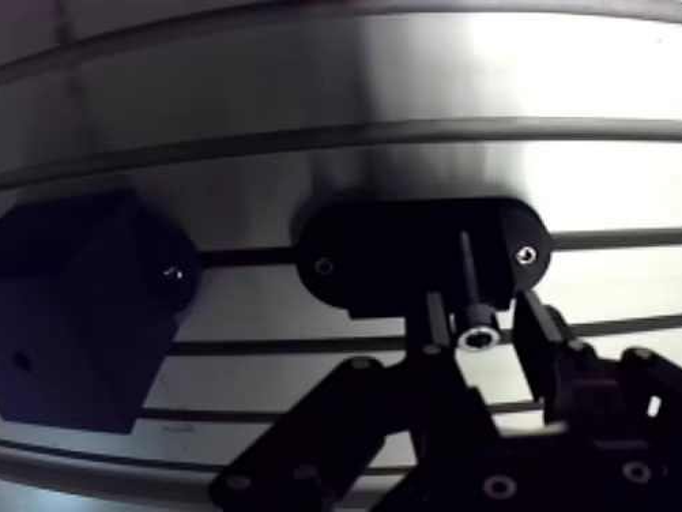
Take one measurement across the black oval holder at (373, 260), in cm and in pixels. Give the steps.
Real size ≈ 10.4 cm
Opposite edges: (296, 262), (550, 252)
Apparent size = √((550 - 296)² + (262 - 252)²) = 254 px
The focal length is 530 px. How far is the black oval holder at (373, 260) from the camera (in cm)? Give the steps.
Distance = focal length · real size / apparent size = 530 · 10.4 / 254 = 21.7 cm
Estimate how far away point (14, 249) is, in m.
0.164
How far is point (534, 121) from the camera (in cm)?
19.6
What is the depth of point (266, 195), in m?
0.205
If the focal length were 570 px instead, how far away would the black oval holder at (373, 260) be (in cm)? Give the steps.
Distance = focal length · real size / apparent size = 570 · 10.4 / 254 = 23.3 cm
